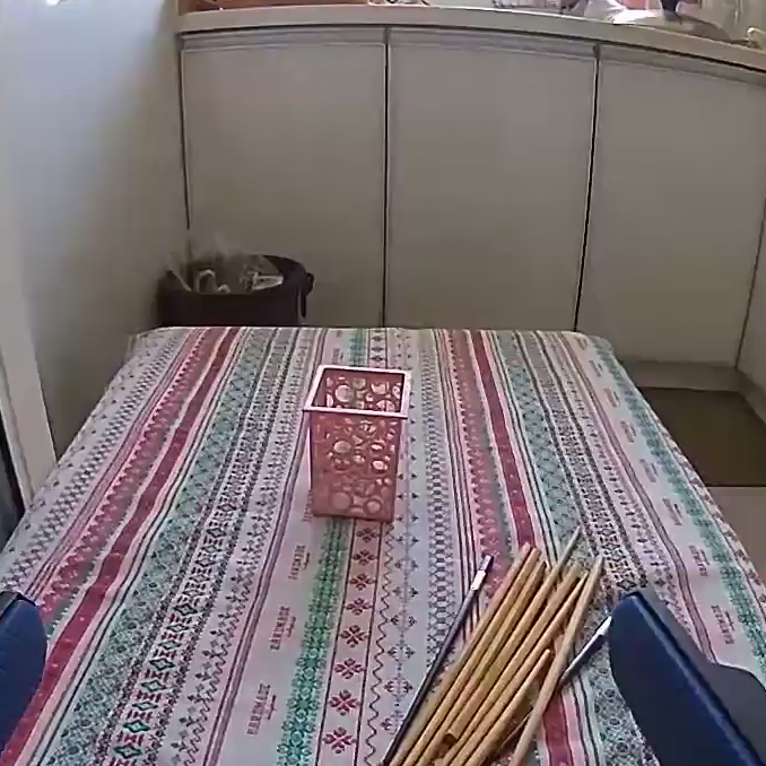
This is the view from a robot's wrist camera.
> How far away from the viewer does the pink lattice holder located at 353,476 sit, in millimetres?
I'd estimate 536 millimetres.
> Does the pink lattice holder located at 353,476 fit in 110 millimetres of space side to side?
Yes.
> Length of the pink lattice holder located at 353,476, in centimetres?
Around 12.1 centimetres long.
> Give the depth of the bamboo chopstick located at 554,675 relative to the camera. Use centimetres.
About 38.7 centimetres from the camera.
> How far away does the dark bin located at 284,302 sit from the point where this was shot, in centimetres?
Depth: 117.2 centimetres.
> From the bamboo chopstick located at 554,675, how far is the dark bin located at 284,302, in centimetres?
Around 88.3 centimetres, point to point.
